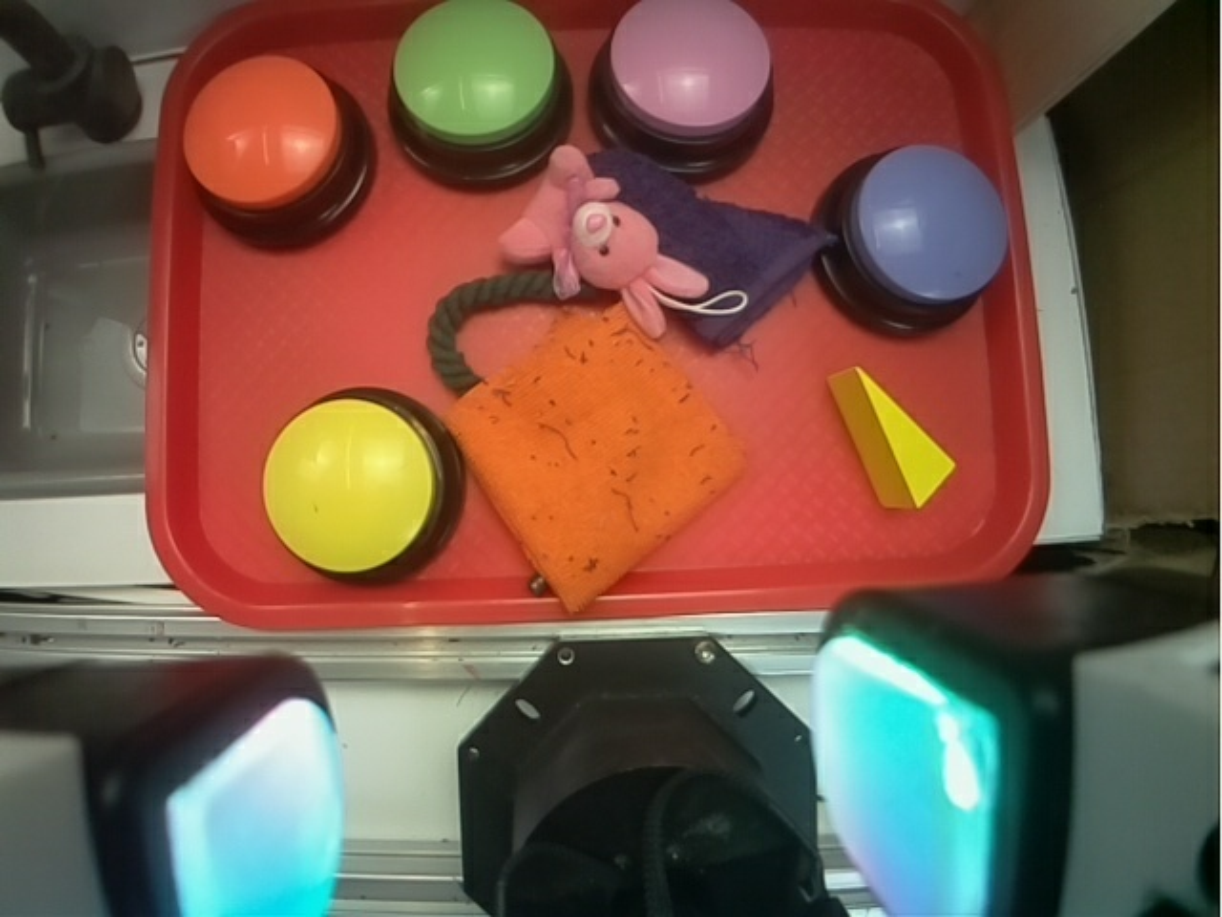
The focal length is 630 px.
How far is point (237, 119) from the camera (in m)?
0.264
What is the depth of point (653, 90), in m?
0.267
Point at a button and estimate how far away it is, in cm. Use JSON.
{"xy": [356, 484], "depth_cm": 25.6}
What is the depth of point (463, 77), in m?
0.267
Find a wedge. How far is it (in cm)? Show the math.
Pixel: (888, 436)
Edge pixels: (828, 391), (931, 496)
Size in pixels = sqrt((931 - 828)^2 + (496 - 391)^2) = 147 px
Actual size: about 6.5 cm
Distance from the camera = focal length * actual size / size in pixels = 630 * 6.5 / 147 = 27.9 cm
